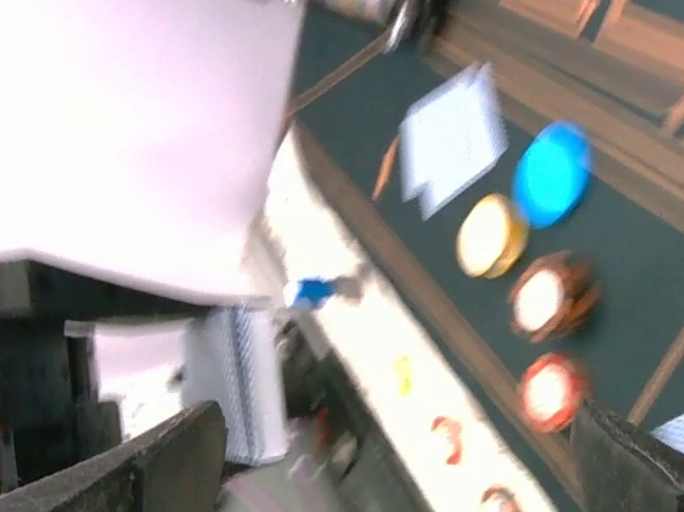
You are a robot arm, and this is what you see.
1. Would a move to the left bring the gripper in line with the blue disc at 555,161? Return a boolean.
false
2. What is the projected distance from the fingertips to the blue disc at 555,161 along the approach direction? Tell me briefly.
8.5 inches or so.
